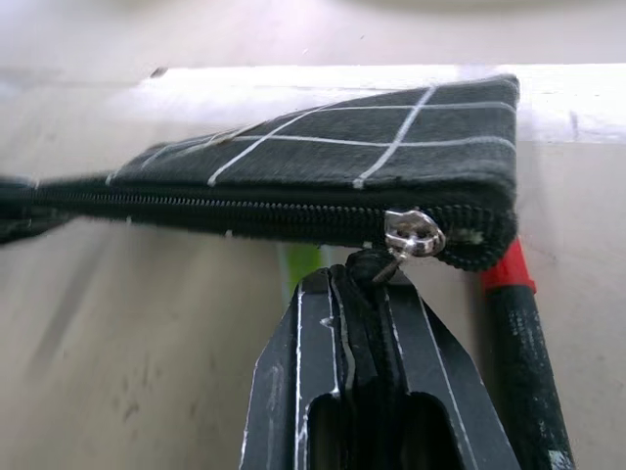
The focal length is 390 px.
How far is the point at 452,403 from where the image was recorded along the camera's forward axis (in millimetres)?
55

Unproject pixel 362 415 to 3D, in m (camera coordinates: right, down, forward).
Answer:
(0.009, 0.029, 0.062)

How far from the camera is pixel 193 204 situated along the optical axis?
9.2 cm

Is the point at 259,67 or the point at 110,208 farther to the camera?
the point at 259,67

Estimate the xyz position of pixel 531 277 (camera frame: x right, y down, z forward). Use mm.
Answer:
(79, 15, 135)

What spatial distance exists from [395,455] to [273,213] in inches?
1.92

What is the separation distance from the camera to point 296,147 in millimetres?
103

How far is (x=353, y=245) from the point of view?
75mm

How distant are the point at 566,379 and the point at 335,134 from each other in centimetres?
10.1

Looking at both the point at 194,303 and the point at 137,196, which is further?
the point at 194,303

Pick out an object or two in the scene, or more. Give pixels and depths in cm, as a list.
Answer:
- silver zipper slider (414,232): 6.7 cm
- red marker (514,314): 12.0 cm

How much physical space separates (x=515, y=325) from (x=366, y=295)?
0.07 meters

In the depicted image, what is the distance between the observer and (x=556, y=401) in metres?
0.10

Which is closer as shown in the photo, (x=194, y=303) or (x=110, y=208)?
(x=110, y=208)

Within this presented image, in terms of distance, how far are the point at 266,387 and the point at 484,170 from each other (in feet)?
0.17

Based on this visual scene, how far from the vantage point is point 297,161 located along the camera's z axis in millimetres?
92

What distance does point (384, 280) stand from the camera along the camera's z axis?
7.9 cm

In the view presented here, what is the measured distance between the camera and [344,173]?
0.08 m
